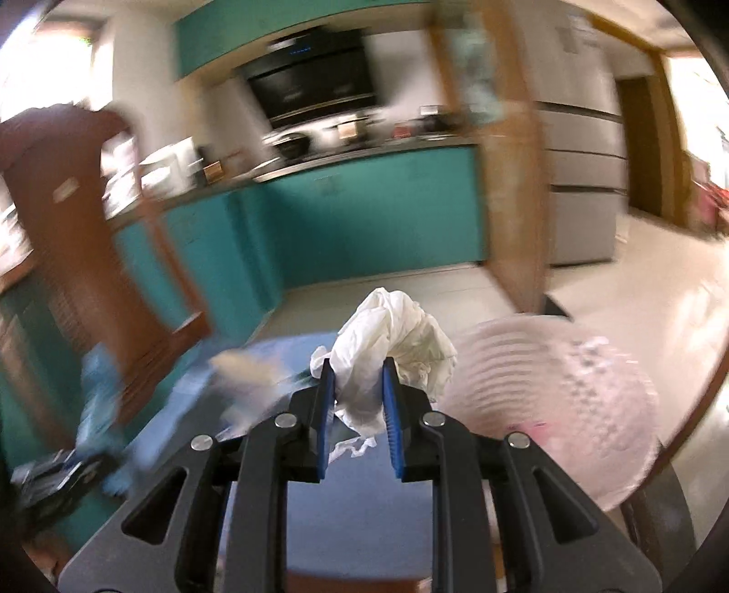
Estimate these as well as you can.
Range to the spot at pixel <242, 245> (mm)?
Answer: 1311 millimeters.
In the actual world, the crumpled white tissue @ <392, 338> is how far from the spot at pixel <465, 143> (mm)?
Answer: 1600 millimeters.
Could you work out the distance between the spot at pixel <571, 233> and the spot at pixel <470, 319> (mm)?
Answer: 901 millimeters.
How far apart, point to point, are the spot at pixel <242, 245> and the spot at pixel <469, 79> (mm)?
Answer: 1506 millimeters.
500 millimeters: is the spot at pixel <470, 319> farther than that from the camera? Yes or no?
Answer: Yes.
